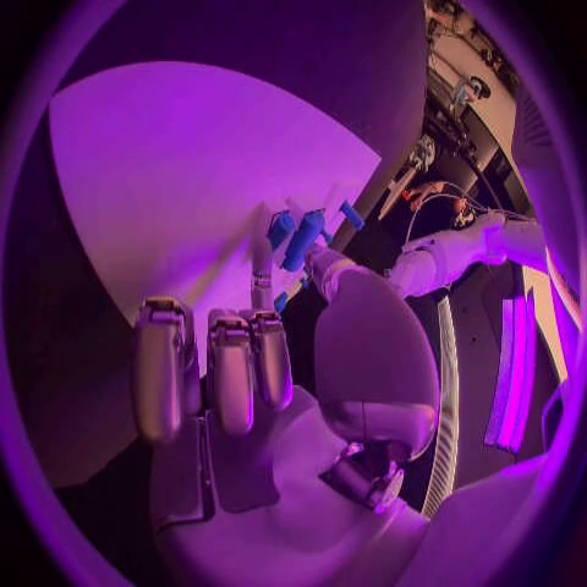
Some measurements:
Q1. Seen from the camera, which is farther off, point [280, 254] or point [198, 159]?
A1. point [280, 254]

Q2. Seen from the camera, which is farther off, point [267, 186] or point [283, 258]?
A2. point [283, 258]

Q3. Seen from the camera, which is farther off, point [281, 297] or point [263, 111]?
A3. point [281, 297]

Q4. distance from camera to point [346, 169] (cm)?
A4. 17.3

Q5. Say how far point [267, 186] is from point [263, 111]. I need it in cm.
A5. 4.5

